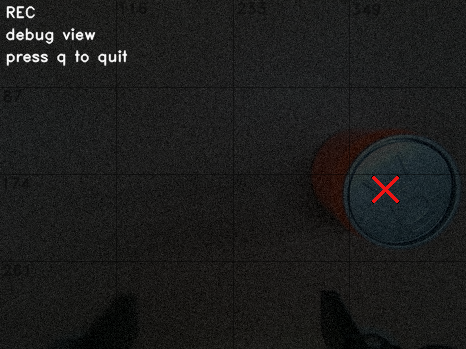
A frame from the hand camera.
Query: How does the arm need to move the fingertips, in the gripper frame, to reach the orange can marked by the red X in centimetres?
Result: The TCP reaches the orange can marked by the red X after a tool-frame translation of 20.4 centimetres right, 1.8 centimetres up and 27.6 centimetres forward.
